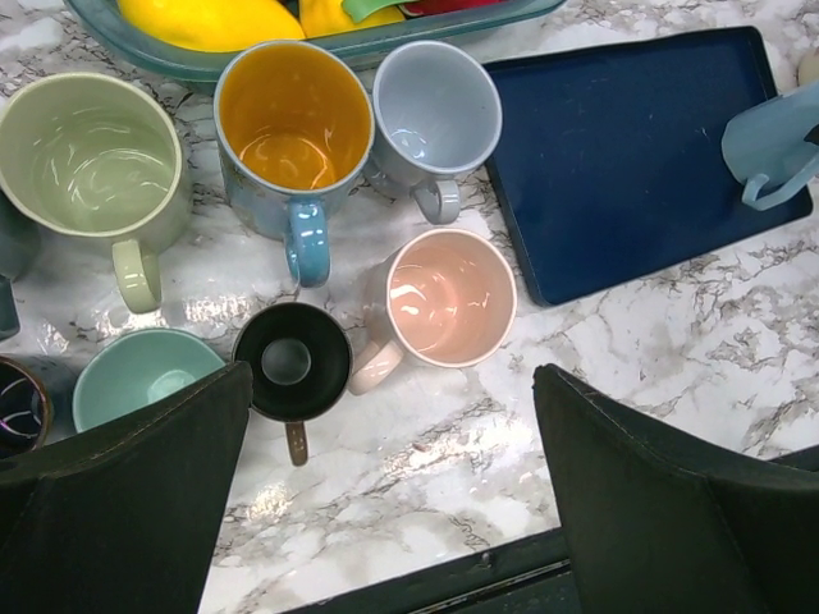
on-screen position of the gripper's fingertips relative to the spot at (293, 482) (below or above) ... above
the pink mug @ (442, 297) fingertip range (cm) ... 25.2
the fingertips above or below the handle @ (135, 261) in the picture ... below
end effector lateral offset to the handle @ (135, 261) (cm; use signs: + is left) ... 14.4
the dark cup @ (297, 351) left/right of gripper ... left
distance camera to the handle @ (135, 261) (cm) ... 26.9
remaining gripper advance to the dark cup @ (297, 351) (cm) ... 12.7
